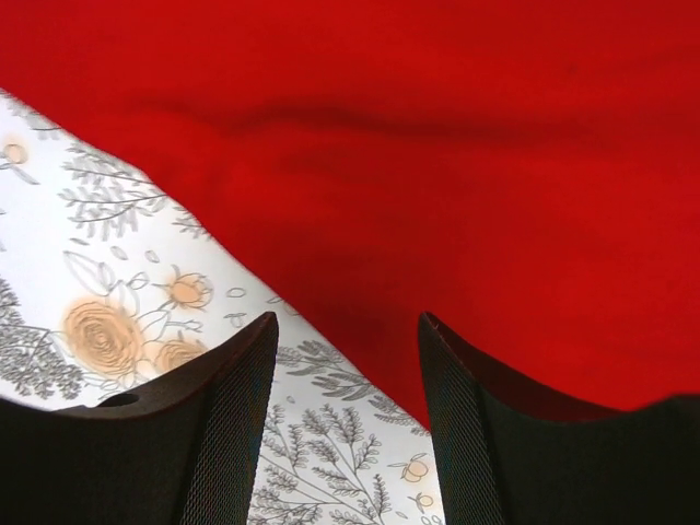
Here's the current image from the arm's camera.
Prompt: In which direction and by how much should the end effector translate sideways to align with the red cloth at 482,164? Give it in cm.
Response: right: 4.8

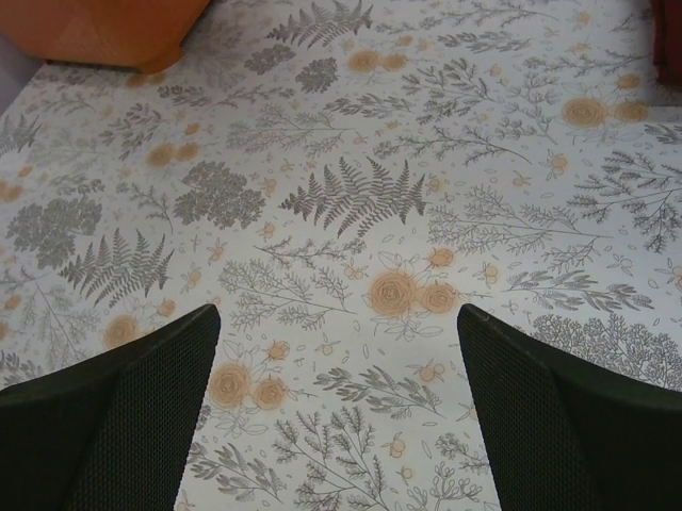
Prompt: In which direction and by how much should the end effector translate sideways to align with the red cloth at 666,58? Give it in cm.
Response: right: 27.4

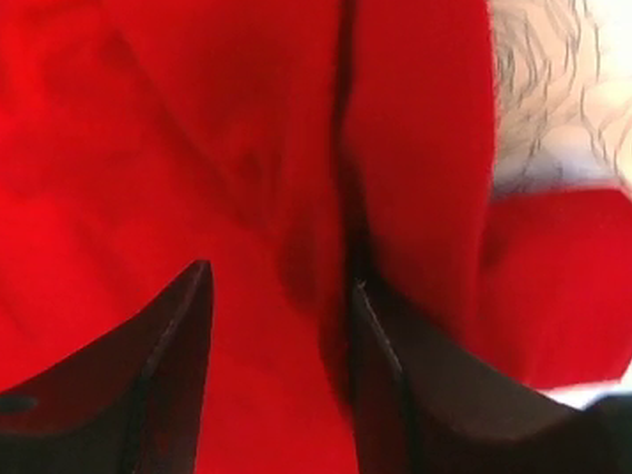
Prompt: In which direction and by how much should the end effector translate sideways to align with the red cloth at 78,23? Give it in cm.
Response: left: 4.3

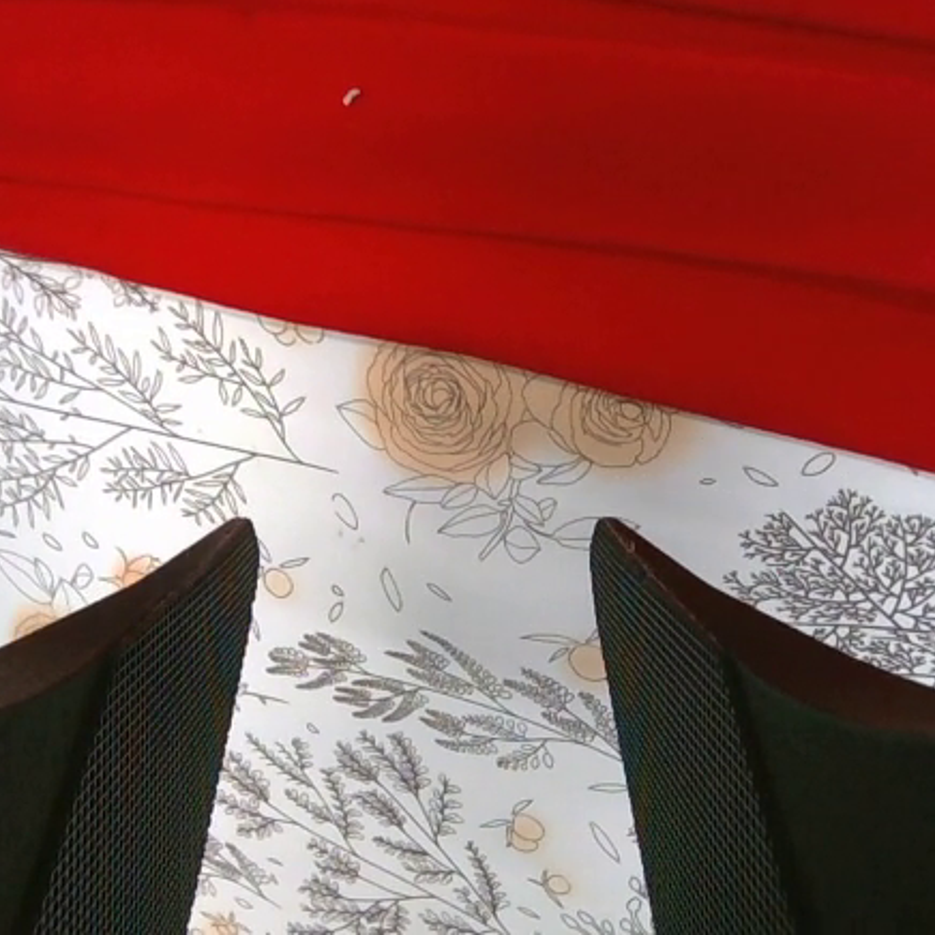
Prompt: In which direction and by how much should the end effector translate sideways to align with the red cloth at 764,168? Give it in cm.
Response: right: 6.6

